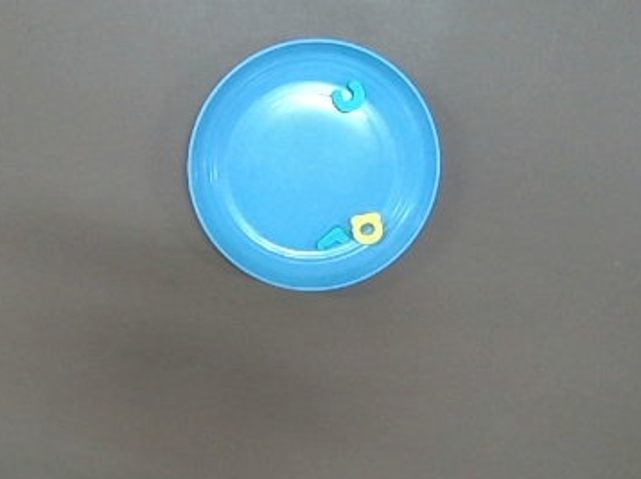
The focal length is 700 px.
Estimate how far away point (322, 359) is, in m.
0.608
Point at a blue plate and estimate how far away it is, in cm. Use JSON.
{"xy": [273, 169], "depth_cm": 56.6}
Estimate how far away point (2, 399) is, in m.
0.632
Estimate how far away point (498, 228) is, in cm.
57.4
